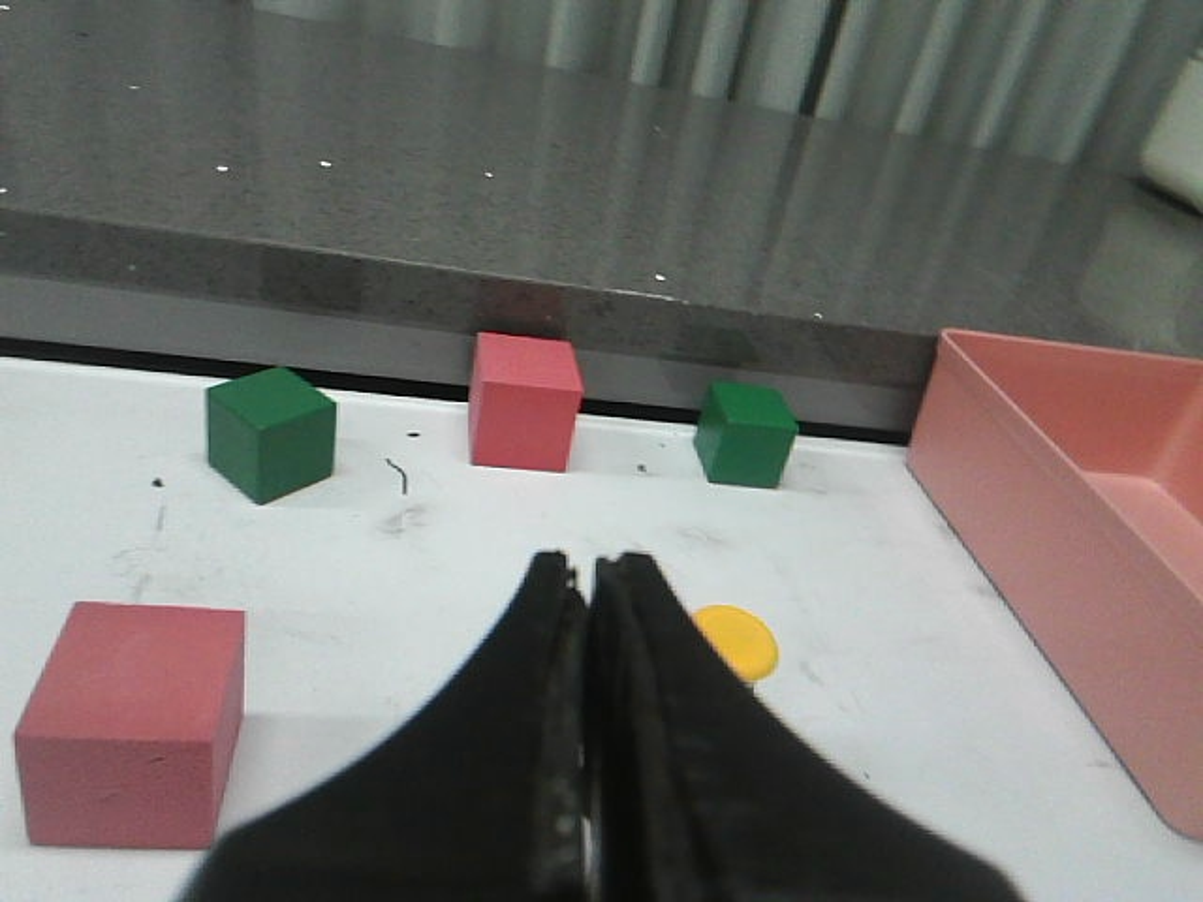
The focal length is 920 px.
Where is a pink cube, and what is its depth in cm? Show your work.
Position in the image: (126, 731)
Endpoints: (122, 846), (134, 606)
Apparent size = √((134 − 122)² + (846 − 606)²) = 240 px
Actual size ≈ 8.0 cm
Distance from the camera = focal length × actual size ÷ apparent size = 920 × 8.0 ÷ 240 = 30.7 cm
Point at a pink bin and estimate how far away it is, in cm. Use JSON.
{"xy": [1093, 555], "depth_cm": 47.8}
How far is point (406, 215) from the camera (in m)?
0.62
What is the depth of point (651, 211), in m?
0.73
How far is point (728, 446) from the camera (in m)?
0.58
